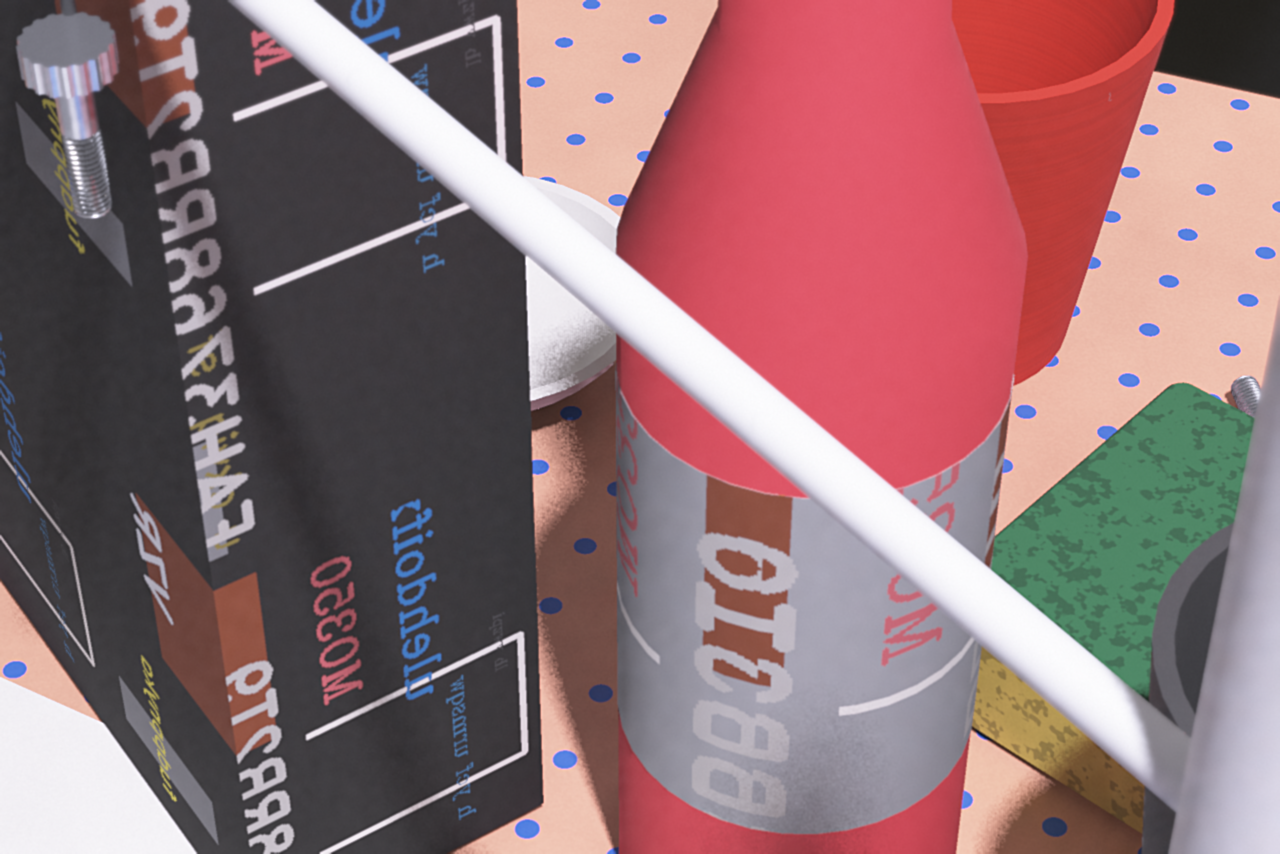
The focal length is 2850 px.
Which one is deeper in the image, the bolt at x=72, y=78 or point x=394, y=831?
1: point x=394, y=831
2: the bolt at x=72, y=78
1
Point x=890, y=13 nearer to the lens than point x=275, y=601?
1: No
2: Yes
2
quick check: point x=377, y=463 or point x=1088, y=494 closer to cam?
1: point x=377, y=463
2: point x=1088, y=494
1
Does the gap between the lens and point x=1185, y=748 exceed 40 cm?
1: No
2: Yes
1
Point x=1210, y=56: more than 100 cm from the lens or not?
1: No
2: Yes
2
Could you work out the distance between point x=394, y=831 and the bolt at x=72, y=78?
1: 4.1 cm
2: 8.7 cm
3: 18.5 cm
4: 39.3 cm
3
